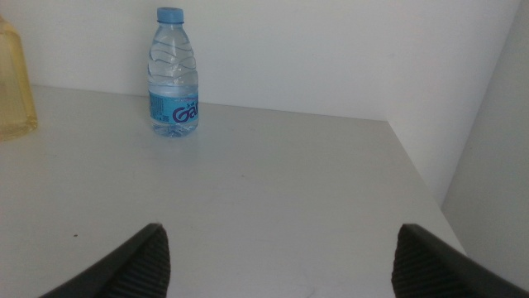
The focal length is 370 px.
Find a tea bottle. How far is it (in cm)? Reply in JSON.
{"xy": [15, 87], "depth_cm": 47.3}
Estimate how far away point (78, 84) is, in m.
0.636
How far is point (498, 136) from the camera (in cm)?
59.2
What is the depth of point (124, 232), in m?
0.341
